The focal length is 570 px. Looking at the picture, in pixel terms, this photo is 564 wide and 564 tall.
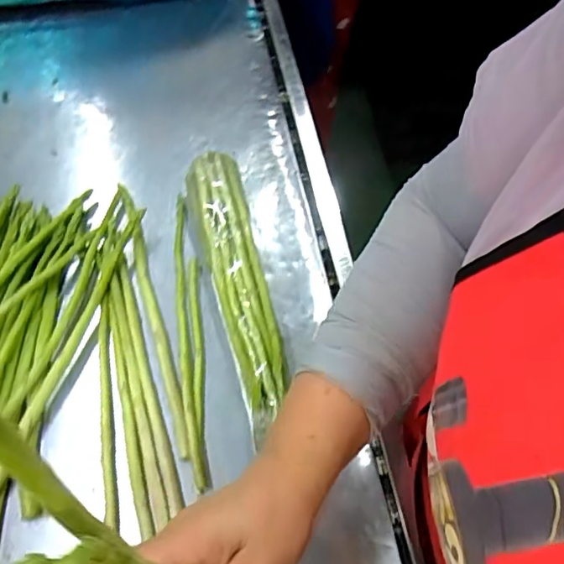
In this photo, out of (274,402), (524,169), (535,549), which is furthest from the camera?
(274,402)

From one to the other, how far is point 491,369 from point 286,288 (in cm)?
35.9

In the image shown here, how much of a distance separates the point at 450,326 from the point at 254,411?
0.871ft

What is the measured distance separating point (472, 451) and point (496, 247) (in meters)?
0.093

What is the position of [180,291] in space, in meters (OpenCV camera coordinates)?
(-0.109, 0.010, 0.613)

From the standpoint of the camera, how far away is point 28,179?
668 millimetres

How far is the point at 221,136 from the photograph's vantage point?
70.3cm

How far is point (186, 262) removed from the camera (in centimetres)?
62.3

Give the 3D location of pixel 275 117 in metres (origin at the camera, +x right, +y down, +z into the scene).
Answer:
(-0.008, -0.207, 0.718)

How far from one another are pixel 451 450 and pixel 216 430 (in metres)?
0.304

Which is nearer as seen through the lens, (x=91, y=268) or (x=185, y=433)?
(x=185, y=433)

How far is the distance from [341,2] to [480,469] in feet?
3.707

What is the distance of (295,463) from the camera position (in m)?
0.326

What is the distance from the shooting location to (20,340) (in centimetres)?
56.0

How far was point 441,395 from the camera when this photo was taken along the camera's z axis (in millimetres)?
283

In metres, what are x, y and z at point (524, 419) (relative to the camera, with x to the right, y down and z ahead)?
(0.100, 0.057, 0.236)

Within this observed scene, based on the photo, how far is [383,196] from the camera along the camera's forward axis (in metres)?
1.695

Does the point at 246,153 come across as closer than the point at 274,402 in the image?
No

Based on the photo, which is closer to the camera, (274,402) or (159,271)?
(274,402)

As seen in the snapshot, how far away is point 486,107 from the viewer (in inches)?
13.16

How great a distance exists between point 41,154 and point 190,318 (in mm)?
279

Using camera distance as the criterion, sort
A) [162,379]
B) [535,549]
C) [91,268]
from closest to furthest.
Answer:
[535,549] → [162,379] → [91,268]

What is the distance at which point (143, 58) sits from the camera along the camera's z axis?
0.781 m
